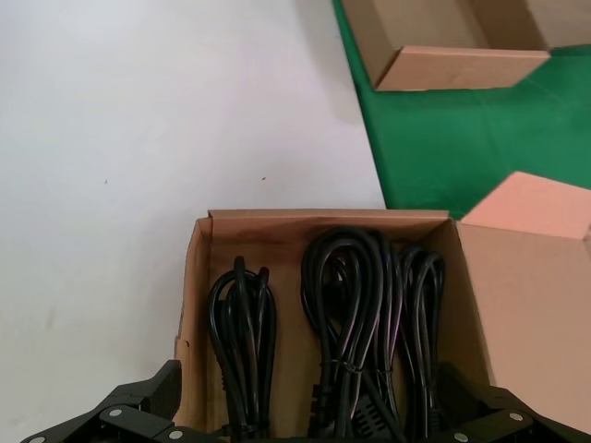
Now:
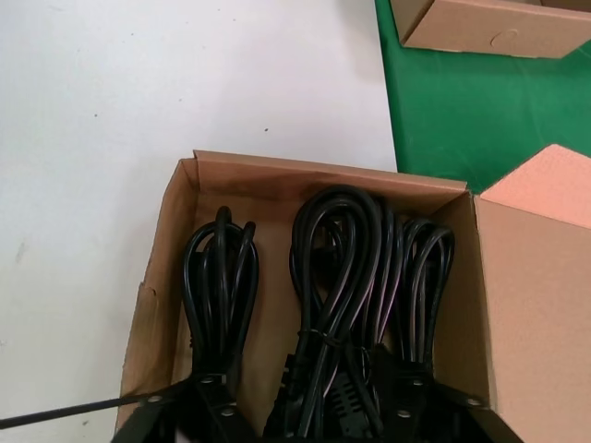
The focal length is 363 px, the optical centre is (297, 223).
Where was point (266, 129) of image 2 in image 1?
[263, 178]
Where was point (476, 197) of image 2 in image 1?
[457, 222]
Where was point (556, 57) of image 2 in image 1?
[507, 86]
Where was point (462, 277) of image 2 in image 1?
[454, 294]
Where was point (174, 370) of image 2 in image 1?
[207, 413]
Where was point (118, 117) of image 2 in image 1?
[127, 181]
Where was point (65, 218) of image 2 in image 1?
[88, 282]
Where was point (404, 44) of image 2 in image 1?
[376, 89]
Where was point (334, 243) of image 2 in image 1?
[340, 278]
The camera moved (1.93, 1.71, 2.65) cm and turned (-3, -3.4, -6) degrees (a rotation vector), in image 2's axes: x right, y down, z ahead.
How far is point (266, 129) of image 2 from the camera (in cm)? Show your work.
In image 1: (263, 178)
Lens distortion: small
Without the rotation = (263, 178) rotated by (3, 3.4, 6) degrees = (290, 157)
Parallax in y = 157 − 129 = 28 px
Pixels from centre = 157 − 223 = -66 px
Depth = (focal length × move down − pixels from centre × move ahead) / parallax = (363 × 1.71 − (-66) × 2.65) / 28 = (620.73 − (-174.9)) / 28 = 795.63 / 28 = 28.4 cm
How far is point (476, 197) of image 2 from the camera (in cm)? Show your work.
In image 1: (457, 222)
Lens distortion: small
Without the rotation = (457, 222) rotated by (3, 3.4, 6) degrees = (484, 221)
Parallax in y = 221 − 197 = 24 px
Pixels from centre = 221 − 223 = -2 px
Depth = (focal length × move down − pixels from centre × move ahead) / parallax = (363 × 1.71 − (-2) × 2.65) / 24 = (620.73 − (-5.3)) / 24 = 626.03 / 24 = 26.1 cm
